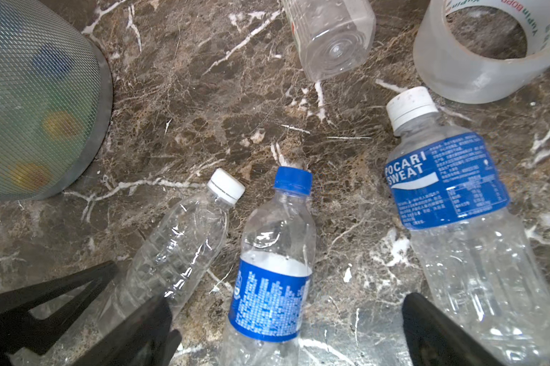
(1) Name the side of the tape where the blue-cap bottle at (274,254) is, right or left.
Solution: left
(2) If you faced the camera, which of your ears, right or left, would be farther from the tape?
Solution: right
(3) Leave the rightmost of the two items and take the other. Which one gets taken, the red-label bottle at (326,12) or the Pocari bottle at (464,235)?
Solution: the red-label bottle
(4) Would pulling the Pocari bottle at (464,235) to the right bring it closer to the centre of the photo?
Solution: no
